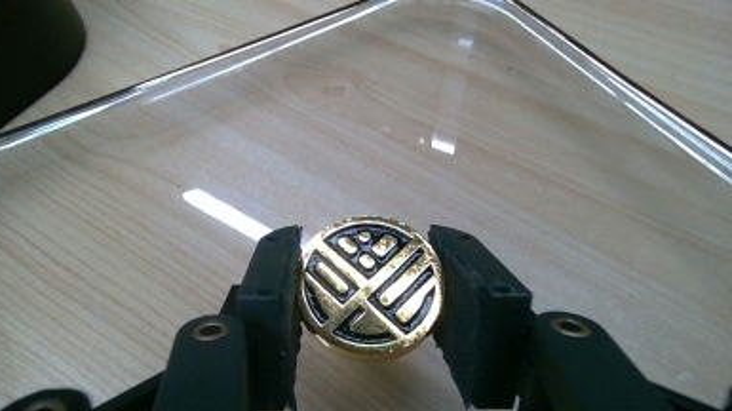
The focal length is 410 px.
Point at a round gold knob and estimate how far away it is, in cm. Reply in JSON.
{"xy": [371, 290], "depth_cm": 7.8}
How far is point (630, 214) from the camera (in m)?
0.146
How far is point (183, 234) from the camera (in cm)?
14.9
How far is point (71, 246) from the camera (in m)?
0.149
